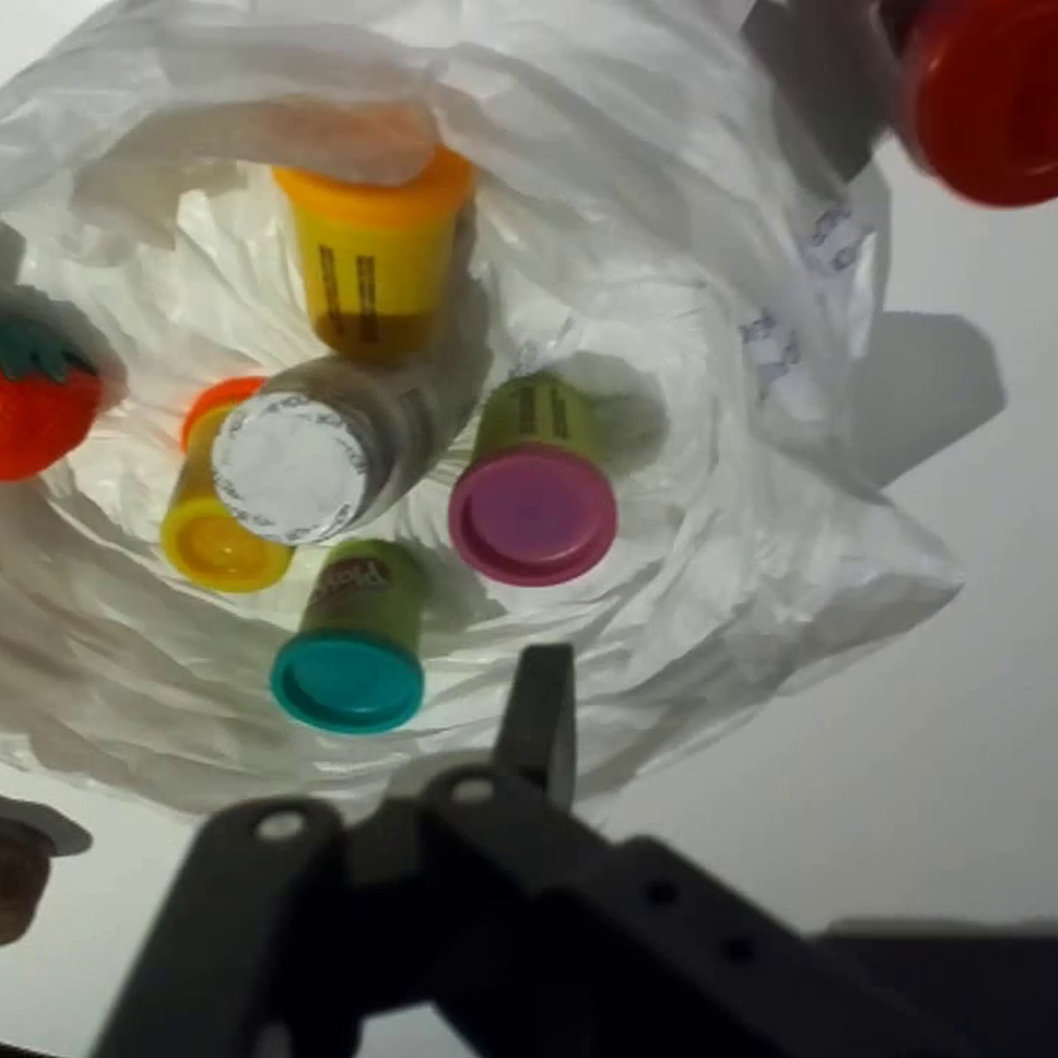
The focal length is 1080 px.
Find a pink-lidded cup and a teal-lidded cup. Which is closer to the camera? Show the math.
Pink-lidded cup: pixel (534, 513), depth: about 32.3 cm
Teal-lidded cup: pixel (347, 684), depth: about 36.7 cm
Comparison: 32.3 < 36.7
Answer: pink-lidded cup
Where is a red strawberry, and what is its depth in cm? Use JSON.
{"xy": [11, 406], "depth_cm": 30.4}
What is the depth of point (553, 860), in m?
0.098
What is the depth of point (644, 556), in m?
0.382
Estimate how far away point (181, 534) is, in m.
0.318
